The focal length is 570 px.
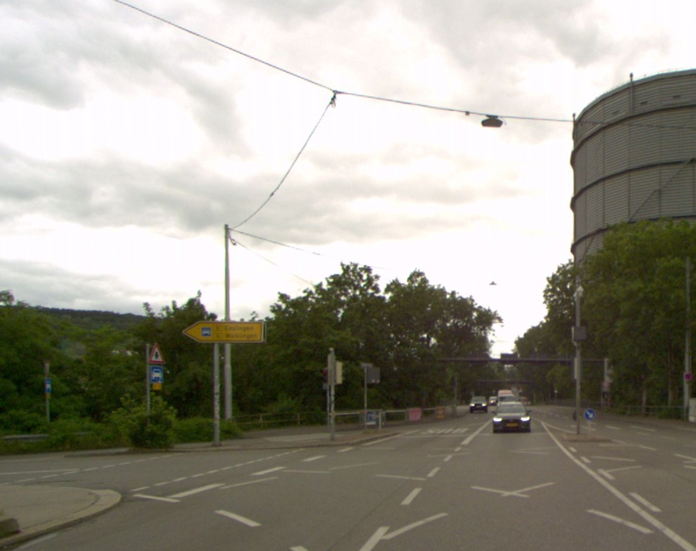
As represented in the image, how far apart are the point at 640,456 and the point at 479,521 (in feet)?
28.2

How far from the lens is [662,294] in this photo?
1241 inches

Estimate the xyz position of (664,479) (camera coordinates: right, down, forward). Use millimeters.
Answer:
(5755, 3649, 9191)

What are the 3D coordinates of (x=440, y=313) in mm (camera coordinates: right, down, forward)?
(8518, 3159, 54149)

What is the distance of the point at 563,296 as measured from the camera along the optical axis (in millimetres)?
56758

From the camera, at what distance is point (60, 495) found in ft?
39.1

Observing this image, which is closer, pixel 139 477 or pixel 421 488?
pixel 421 488

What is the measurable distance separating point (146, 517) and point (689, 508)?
8.05m

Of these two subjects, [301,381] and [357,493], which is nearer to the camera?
[357,493]

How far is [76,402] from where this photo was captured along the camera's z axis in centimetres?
3111

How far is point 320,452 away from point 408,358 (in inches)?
1395

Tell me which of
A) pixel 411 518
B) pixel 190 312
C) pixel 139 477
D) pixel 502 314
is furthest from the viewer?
pixel 502 314

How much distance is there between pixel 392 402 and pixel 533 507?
40.3m

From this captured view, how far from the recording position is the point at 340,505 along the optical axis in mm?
9163

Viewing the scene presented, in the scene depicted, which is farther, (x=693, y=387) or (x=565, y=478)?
(x=693, y=387)

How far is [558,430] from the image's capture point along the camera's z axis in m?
26.0

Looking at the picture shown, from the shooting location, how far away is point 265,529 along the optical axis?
7835mm

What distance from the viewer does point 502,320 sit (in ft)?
195

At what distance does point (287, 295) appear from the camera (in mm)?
42354

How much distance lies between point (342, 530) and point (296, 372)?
113ft

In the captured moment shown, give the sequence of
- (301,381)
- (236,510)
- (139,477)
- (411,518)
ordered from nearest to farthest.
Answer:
(411,518), (236,510), (139,477), (301,381)

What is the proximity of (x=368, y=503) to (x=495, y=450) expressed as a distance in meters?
8.92

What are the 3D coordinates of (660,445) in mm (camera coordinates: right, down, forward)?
(10341, 5423, 16903)
